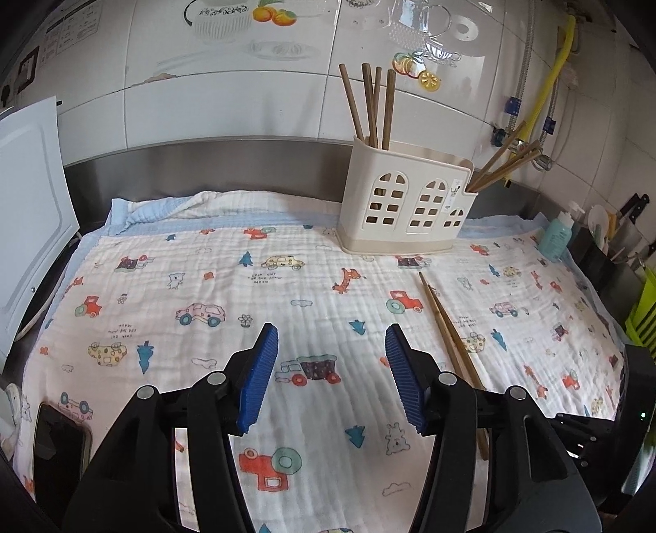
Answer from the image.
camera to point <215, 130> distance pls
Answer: roughly 32.0 centimetres
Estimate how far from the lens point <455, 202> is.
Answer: roughly 31.1 centimetres
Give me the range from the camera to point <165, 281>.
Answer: roughly 24.0 centimetres
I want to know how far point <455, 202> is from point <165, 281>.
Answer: roughly 37.8 centimetres
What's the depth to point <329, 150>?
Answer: roughly 36.0 centimetres
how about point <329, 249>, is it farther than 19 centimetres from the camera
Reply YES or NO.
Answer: YES
